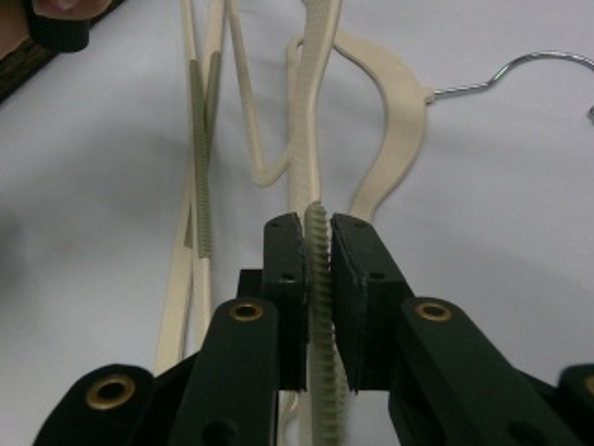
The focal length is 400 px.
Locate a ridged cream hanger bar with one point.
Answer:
(316,279)

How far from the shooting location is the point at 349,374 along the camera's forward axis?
0.08m

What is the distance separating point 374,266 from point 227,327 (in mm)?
31

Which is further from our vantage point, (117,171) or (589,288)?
(117,171)

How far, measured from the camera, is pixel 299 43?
0.26 metres

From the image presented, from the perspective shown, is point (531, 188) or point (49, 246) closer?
point (531, 188)

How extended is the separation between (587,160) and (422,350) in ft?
0.52

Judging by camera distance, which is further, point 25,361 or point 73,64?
point 73,64

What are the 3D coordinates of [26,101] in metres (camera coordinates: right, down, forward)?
(-0.207, -0.093, 0.297)

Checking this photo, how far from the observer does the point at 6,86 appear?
29.7 cm

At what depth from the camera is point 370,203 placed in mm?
183

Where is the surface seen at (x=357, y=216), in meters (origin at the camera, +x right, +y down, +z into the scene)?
(0.026, -0.003, 0.181)

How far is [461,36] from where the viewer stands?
231 mm

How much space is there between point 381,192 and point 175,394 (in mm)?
141

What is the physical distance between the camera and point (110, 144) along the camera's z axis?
9.80 inches

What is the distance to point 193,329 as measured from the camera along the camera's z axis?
0.17 meters

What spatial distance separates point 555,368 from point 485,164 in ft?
0.29

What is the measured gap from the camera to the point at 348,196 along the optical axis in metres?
0.19
